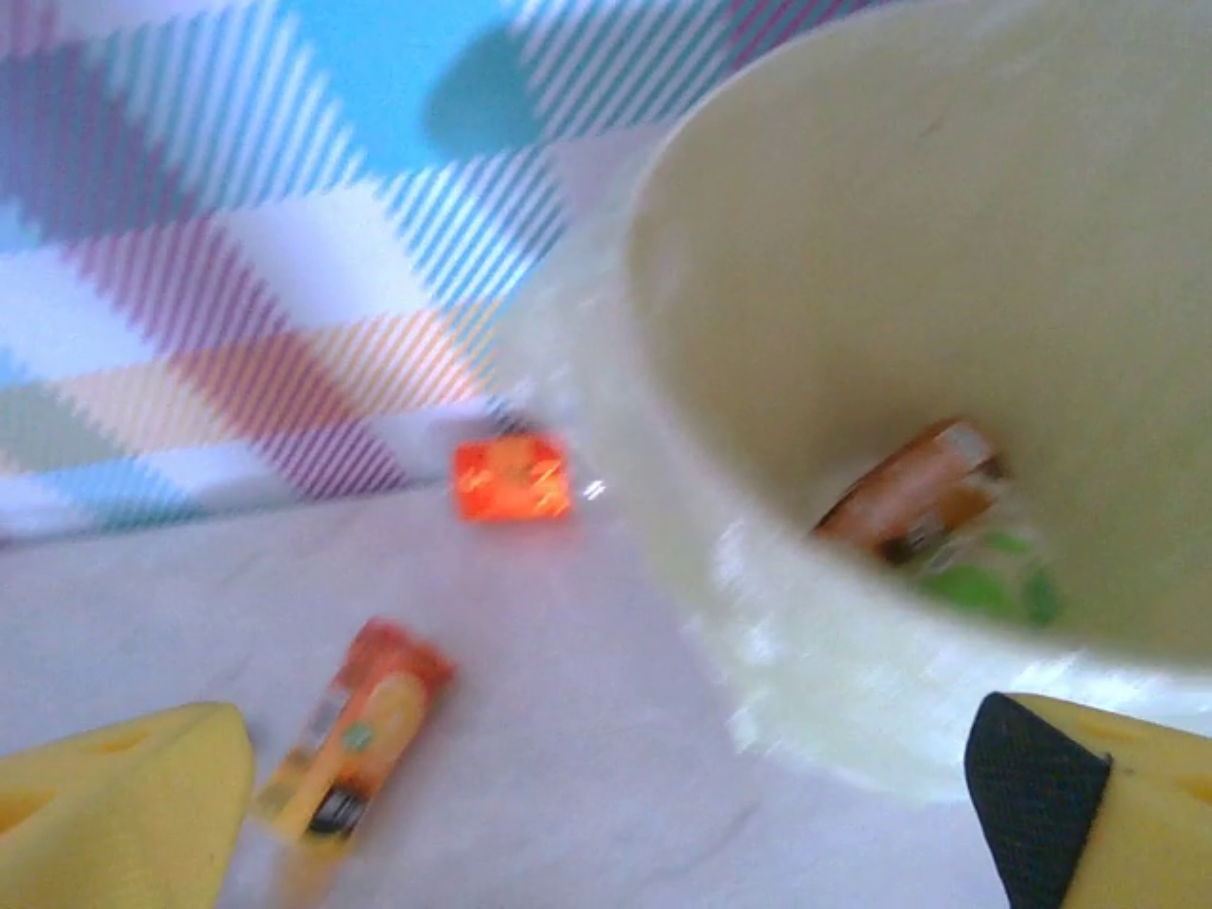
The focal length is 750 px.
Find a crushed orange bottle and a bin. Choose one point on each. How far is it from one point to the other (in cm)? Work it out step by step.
Crushed orange bottle: at (514, 480), depth: about 49.1 cm
Bin: at (815, 627), depth: about 17.7 cm
Offset across the image: about 11.0 cm
Depth offset = 49.1 - 17.7 = 31.4 cm
Total distance = sqrt(offset across the image^2 + depth offset^2) = sqrt(11.0^2 + 31.4^2) = 33.3 cm
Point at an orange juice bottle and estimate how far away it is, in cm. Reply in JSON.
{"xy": [362, 728], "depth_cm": 41.8}
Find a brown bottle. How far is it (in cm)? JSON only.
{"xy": [919, 483], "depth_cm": 43.3}
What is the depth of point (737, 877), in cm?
39.4
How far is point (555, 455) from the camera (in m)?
0.491
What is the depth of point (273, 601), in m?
0.539
